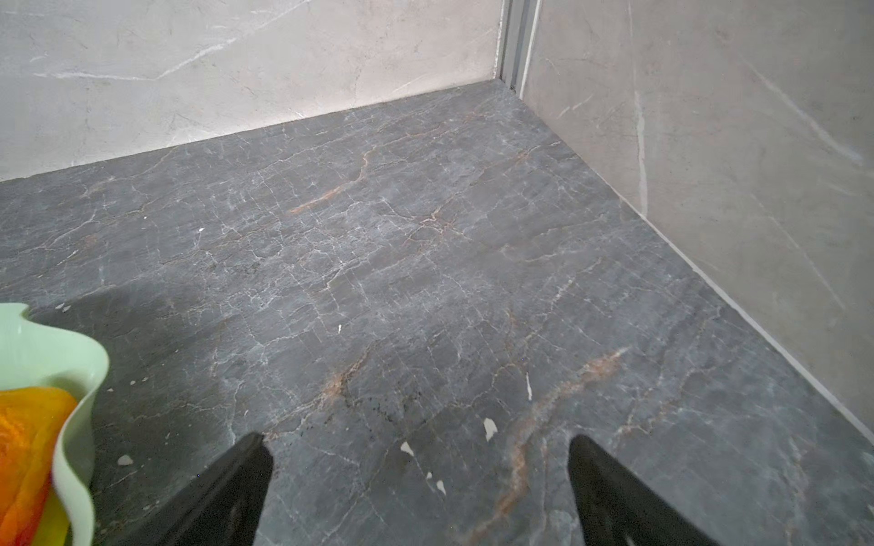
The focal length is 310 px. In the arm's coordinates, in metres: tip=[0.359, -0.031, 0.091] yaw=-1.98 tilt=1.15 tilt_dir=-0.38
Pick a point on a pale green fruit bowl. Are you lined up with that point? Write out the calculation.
Pale green fruit bowl: pixel (74, 370)
Where the gripper would land if lowered vertically: (429, 483)
Offset right in the image ≈ -0.169 m
Offset up in the image ≈ 0.039 m
Image right, in the arm's axes = (cos(yaw), sin(yaw)) = (cos(-1.98), sin(-1.98)) = (-0.398, -0.917)
Image up, in the arm's axes = (-sin(yaw), cos(yaw)) = (0.917, -0.398)
Move = offset right × image right + offset up × image up = -0.169 × (-0.398, -0.917) + 0.039 × (0.917, -0.398) = (0.103, 0.139) m
Target = tip + move = (0.359, -0.031) + (0.103, 0.139) = (0.462, 0.108) m
Distance to move = √(0.103² + 0.139²) = 0.173 m
Lined up (within 0.02 m)? 0.173 ≥ 0.02, so no
